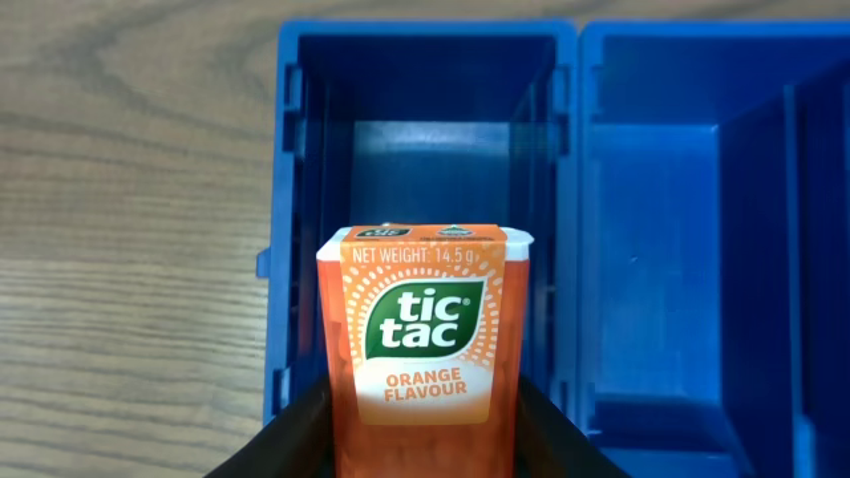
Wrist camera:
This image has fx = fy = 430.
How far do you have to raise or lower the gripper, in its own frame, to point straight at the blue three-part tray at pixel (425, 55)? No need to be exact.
up: 7 cm
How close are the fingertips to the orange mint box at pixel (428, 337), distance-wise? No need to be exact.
3 cm
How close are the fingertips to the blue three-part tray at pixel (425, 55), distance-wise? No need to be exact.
12 cm
